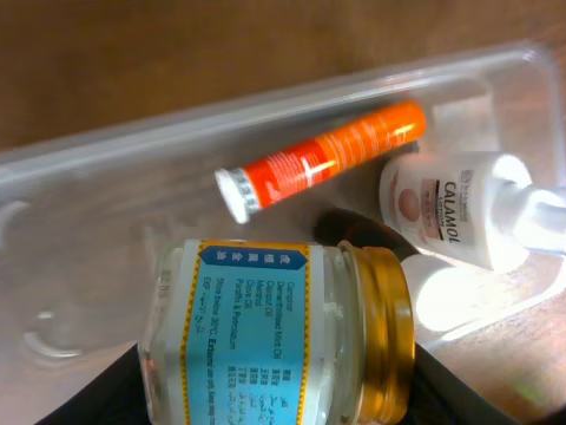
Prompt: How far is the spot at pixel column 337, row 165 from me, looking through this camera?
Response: Around 244 mm

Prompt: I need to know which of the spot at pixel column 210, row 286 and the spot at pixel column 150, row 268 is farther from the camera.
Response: The spot at pixel column 150, row 268

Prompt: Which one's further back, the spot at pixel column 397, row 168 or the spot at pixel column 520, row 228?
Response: The spot at pixel column 397, row 168

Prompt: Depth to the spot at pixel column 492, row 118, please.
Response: Around 296 mm

